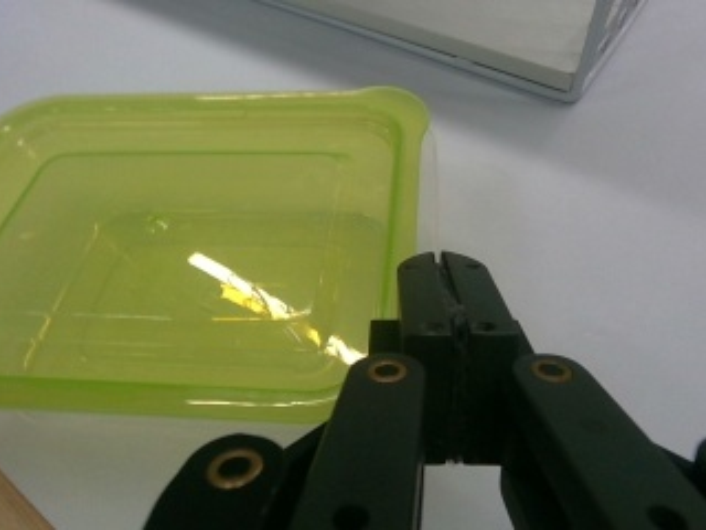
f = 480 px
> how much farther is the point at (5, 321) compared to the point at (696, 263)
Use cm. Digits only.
3.1
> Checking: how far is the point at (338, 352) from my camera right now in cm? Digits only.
17.3
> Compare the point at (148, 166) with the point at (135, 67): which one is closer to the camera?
point at (148, 166)
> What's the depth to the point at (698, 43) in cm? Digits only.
23.5
